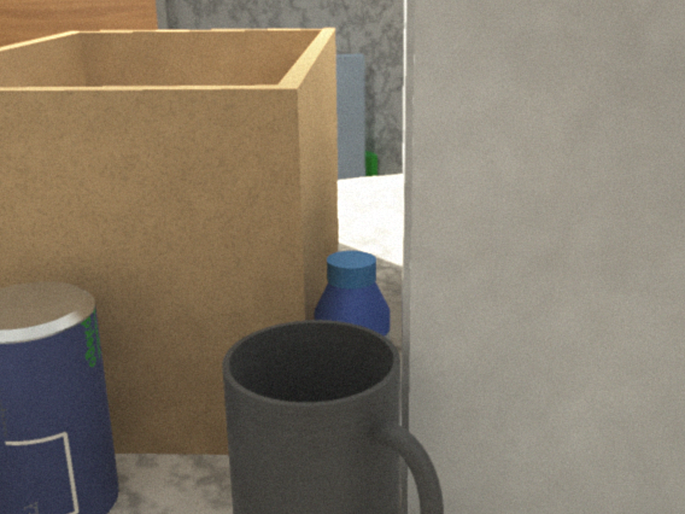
**Question:** Find the distance between the mug at (322, 459) and the camera. Measure in cm.
**Answer:** 33.6 cm.

**Question:** Find the distance between the surface at (373, 290) and the camera. Measure in cm.
**Answer:** 46.7 cm.

**Question:** Find the distance between the can at (39, 410) and the camera. Measure in cm.
**Answer:** 37.4 cm.

**Question:** Find the distance between the surface at (65, 494) and the camera. Measure in cm.
**Answer:** 39.4 cm.

**Question:** Find the distance between the surface at (416, 122) and the camera. Measure in cm.
**Answer:** 33.6 cm.

**Question:** Find the distance between the surface at (119, 441) and the camera. Measure in cm.
**Answer:** 47.4 cm.

